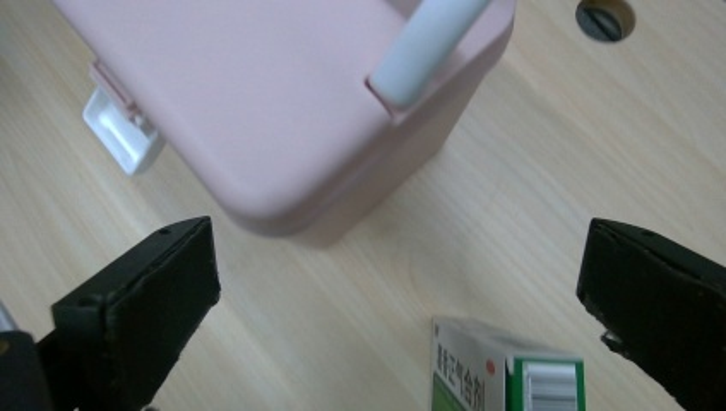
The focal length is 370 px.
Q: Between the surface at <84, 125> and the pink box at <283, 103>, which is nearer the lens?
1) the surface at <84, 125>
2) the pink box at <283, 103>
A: 2
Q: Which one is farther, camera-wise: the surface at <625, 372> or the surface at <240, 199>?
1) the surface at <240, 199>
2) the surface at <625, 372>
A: 2
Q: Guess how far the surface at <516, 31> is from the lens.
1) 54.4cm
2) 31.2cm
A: 2
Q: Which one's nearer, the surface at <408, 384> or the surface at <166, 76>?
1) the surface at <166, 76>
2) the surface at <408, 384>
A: 1
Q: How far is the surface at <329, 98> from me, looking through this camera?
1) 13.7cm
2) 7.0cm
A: 1
